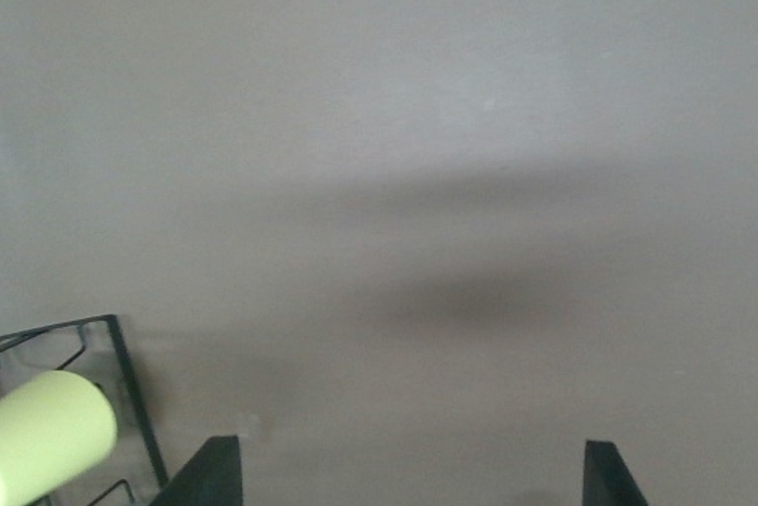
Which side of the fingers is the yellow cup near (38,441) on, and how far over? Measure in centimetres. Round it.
23 centimetres left
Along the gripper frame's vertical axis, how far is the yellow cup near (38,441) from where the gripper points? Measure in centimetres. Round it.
8 centimetres down
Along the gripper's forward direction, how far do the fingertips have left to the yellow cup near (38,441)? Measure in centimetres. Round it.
17 centimetres
